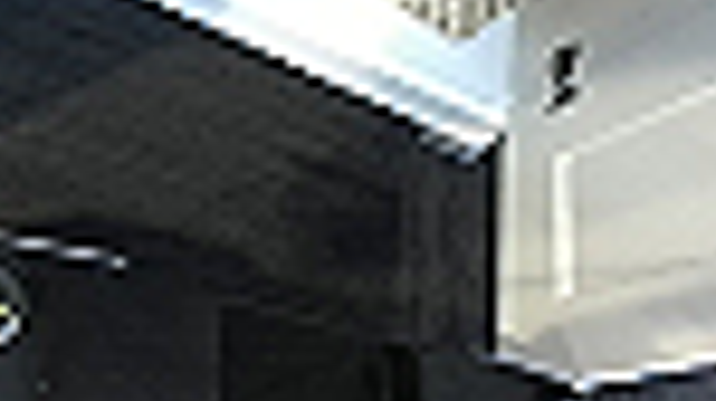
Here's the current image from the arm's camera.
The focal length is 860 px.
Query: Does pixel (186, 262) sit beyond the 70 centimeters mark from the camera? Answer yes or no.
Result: yes
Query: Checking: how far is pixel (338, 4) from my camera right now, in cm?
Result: 108.1 centimeters
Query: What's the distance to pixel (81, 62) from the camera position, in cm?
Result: 92.5 centimeters
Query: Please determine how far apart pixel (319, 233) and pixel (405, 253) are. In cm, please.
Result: 13.7 centimeters
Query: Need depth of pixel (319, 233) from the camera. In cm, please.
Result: 104.8 centimeters
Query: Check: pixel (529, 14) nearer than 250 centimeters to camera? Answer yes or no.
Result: yes
